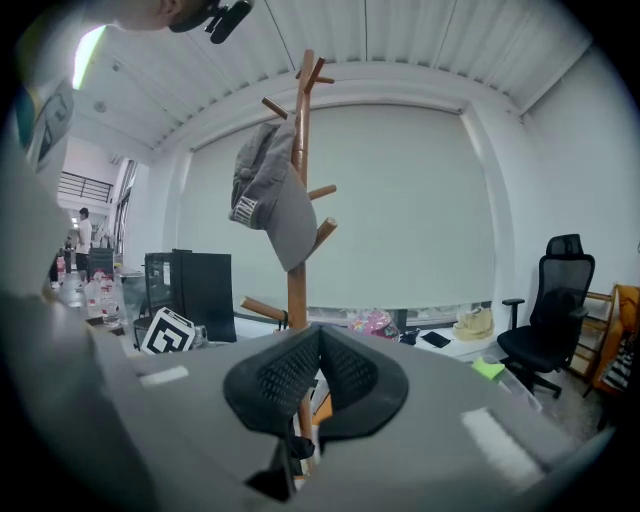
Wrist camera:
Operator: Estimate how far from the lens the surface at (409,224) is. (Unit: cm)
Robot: 103.5 centimetres
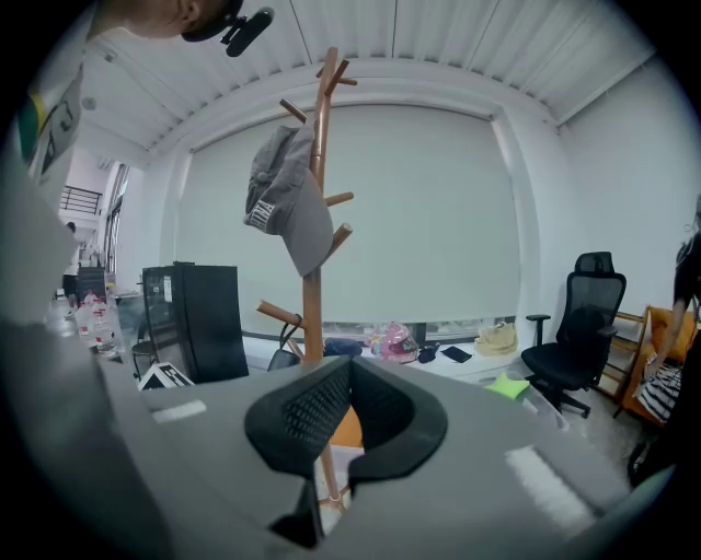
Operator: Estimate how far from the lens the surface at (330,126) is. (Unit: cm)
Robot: 112.9 centimetres
